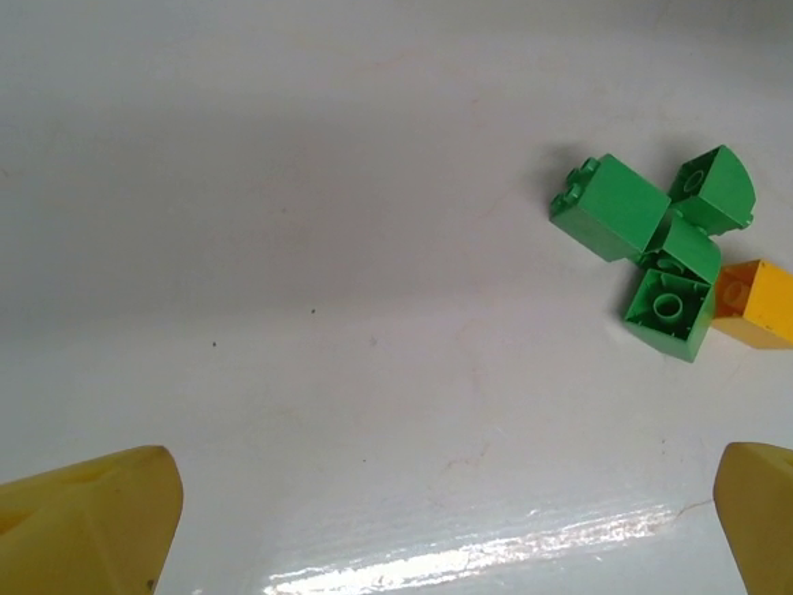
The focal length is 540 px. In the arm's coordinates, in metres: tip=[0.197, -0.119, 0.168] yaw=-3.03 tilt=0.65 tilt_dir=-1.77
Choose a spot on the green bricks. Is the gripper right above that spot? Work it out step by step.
Green bricks: pixel (649, 227)
Spot straight below the gripper: (369, 406)
Error right in the image ~ 0.125 m
Error up in the image ~ 0.079 m
Image right, in the arm's axes = (cos(yaw), sin(yaw)) = (cos(-3.03), sin(-3.03)) = (-0.994, -0.111)
Image up, in the arm's axes = (-sin(yaw), cos(yaw)) = (0.111, -0.994)
Move = error right * image right + error up * image up = 0.125 * (-0.994, -0.111) + 0.079 * (0.111, -0.994) = (-0.115, -0.092) m
New position = tip + move = (0.197, -0.119) + (-0.115, -0.092) = (0.082, -0.211) m
Length of the move = sqrt((-0.115)**2 + (-0.092)**2) = 0.147 m
Lined up (within 0.02 m)? 0.147 >= 0.02, so no
